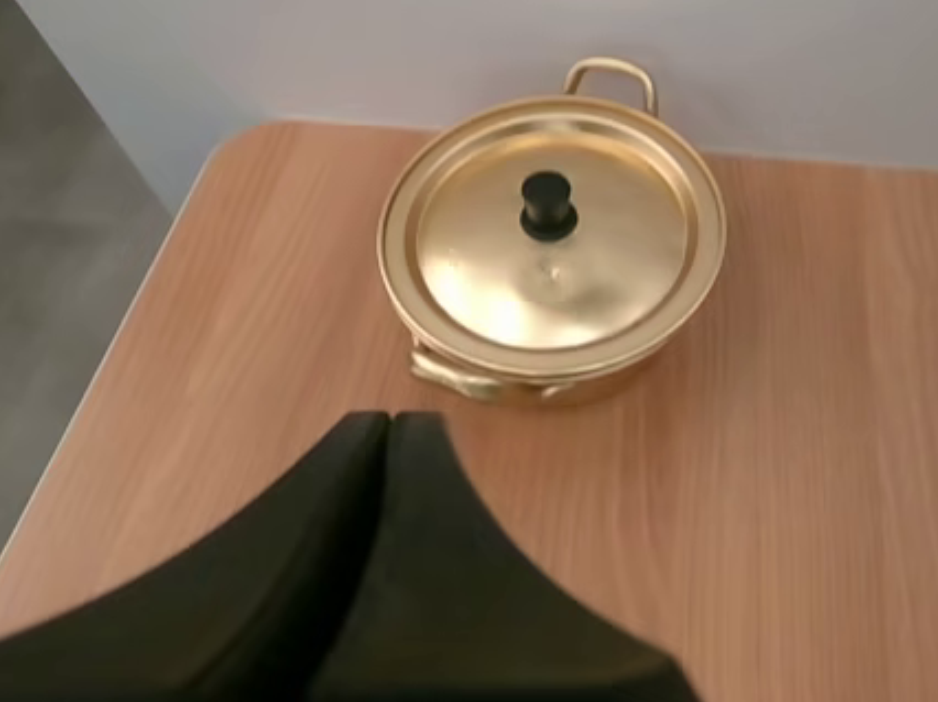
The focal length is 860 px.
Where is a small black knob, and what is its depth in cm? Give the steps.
Position in the image: (547, 218)
Edges: (548, 172), (548, 240)
Apparent size = 240 − 172 = 68 px
Physical size ≈ 3.3 cm
Distance = focal length × physical size ÷ apparent size = 860 × 3.3 ÷ 68 = 41.7 cm
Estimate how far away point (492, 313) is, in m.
0.39
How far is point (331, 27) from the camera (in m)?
0.53
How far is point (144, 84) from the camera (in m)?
0.61
